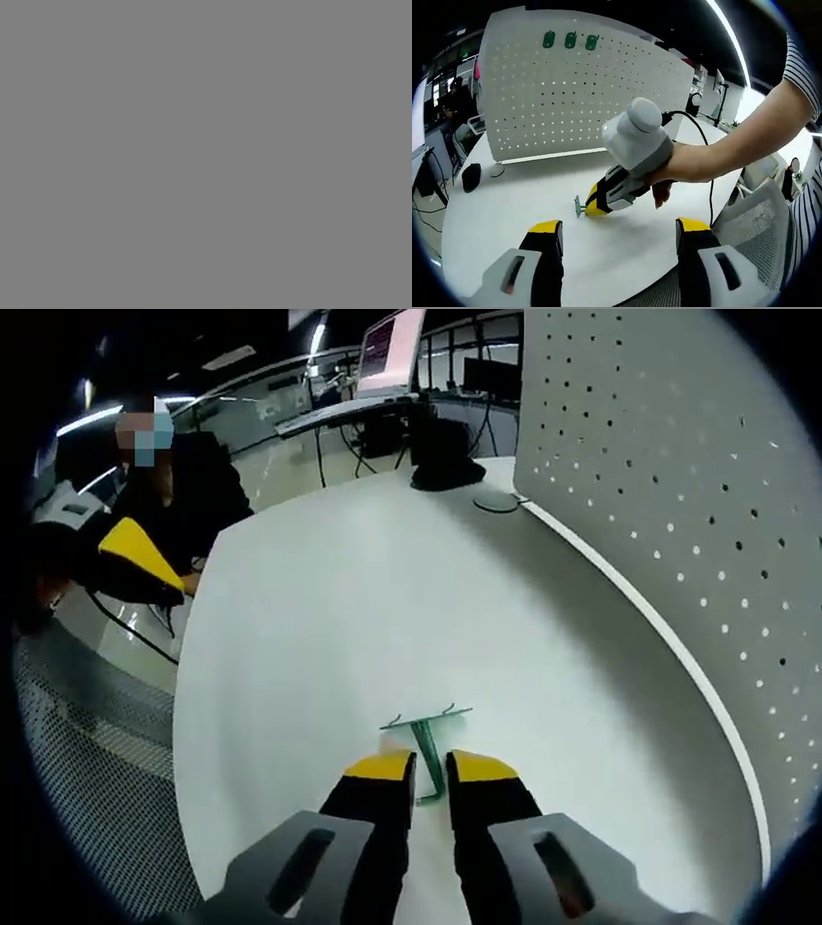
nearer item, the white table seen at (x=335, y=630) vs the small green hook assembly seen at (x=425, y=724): The small green hook assembly.
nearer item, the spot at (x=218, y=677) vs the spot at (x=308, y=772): The spot at (x=308, y=772).
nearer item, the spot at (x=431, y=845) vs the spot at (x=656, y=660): The spot at (x=431, y=845).
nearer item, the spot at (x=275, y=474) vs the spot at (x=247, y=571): The spot at (x=247, y=571).
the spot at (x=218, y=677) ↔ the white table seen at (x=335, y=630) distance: 10.0 cm.
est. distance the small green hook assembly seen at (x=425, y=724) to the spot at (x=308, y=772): 6.8 cm.
